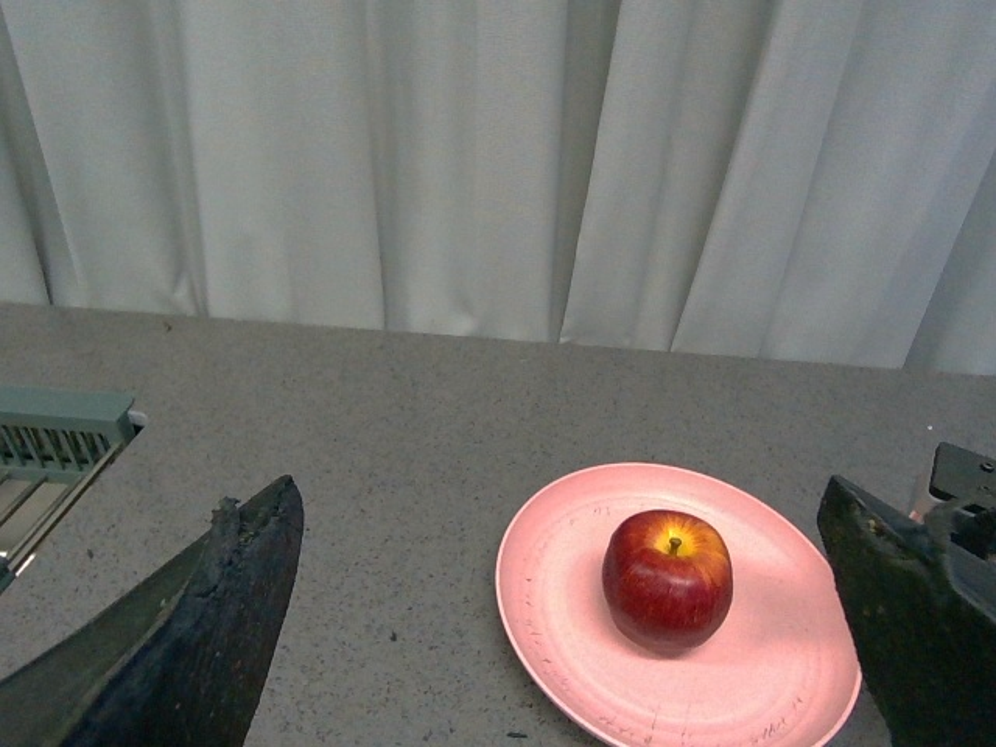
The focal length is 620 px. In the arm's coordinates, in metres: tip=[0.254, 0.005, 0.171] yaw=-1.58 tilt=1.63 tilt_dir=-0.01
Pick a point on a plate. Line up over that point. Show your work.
Plate: pixel (561, 624)
Where the gripper would land: below the picture
Offset right in the picture ≈ 0.037 m
Offset up in the picture ≈ 0.202 m
Picture right, in the arm's axes = (cos(yaw), sin(yaw)) = (cos(-1.58), sin(-1.58)) = (-0.009, -1.000)
Picture up, in the arm's axes = (-sin(yaw), cos(yaw)) = (1.000, -0.009)
Move = offset right × picture right + offset up × picture up = 0.037 × (-0.009, -1.000) + 0.202 × (1.000, -0.009) = (0.202, -0.039) m
Target = tip + move = (0.254, 0.005) + (0.202, -0.039) = (0.456, -0.034) m
Distance to move = √(0.202² + (-0.039)²) = 0.206 m
Lined up to begin with (within 0.02 m)? 0.206 ≥ 0.02, so no
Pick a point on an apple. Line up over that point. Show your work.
Apple: pixel (668, 581)
Where the gripper would land: below the picture
Offset right in the picture ≈ 0.091 m
Offset up in the picture ≈ 0.179 m
Picture right, in the arm's axes = (cos(yaw), sin(yaw)) = (cos(-1.58), sin(-1.58)) = (-0.009, -1.000)
Picture up, in the arm's axes = (-sin(yaw), cos(yaw)) = (1.000, -0.009)
Move = offset right × picture right + offset up × picture up = 0.091 × (-0.009, -1.000) + 0.179 × (1.000, -0.009) = (0.178, -0.093) m
Target = tip + move = (0.254, 0.005) + (0.178, -0.093) = (0.432, -0.088) m
Distance to move = √(0.178² + (-0.093)²) = 0.201 m
Lined up to begin with (within 0.02 m)? 0.201 ≥ 0.02, so no
